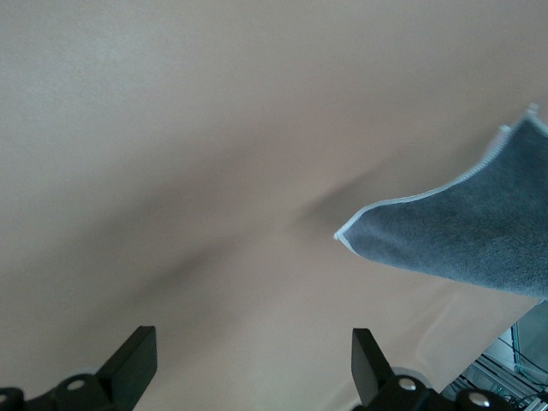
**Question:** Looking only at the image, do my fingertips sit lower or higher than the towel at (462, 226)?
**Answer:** Lower

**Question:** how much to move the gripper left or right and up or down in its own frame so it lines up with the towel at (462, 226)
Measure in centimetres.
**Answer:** Right by 18.1cm, up by 3.4cm

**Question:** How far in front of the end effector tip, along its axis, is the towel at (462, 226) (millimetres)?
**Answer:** 143mm

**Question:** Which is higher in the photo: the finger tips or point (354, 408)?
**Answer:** The finger tips

